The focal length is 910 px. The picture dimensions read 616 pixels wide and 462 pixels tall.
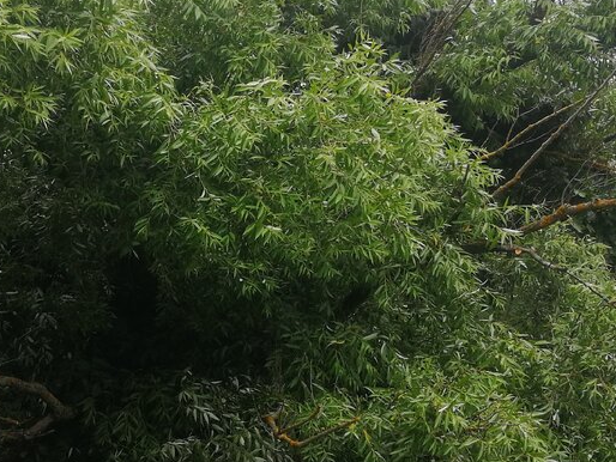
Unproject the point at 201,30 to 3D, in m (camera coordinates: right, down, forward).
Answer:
(-0.65, -1.21, 5.49)

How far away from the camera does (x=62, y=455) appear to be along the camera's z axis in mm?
5708

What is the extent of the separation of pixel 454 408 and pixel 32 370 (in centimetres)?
281

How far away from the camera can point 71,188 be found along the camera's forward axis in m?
5.01

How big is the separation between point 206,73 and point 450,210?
5.51 feet

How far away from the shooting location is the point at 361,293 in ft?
17.7

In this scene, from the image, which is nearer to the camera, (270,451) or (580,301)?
(270,451)

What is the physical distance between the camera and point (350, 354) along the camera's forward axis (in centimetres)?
509

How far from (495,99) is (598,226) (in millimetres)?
2295

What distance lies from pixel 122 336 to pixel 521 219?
121 inches

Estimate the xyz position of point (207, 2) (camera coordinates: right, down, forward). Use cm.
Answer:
(-60, -136, 542)

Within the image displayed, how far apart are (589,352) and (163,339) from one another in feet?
8.74

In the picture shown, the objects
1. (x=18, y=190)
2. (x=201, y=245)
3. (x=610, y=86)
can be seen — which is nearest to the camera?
(x=201, y=245)

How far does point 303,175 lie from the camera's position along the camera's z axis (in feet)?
14.7

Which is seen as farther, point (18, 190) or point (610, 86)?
point (610, 86)

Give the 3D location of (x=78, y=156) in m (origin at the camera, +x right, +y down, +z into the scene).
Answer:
(-1.23, -0.40, 4.81)

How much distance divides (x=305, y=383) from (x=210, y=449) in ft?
2.14

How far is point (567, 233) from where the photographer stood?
717 cm

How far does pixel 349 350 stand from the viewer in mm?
5093

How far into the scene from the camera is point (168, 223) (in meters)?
4.69

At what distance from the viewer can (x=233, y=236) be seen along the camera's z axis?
4.49m

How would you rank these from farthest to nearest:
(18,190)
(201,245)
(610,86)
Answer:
(610,86) → (18,190) → (201,245)

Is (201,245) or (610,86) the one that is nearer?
(201,245)
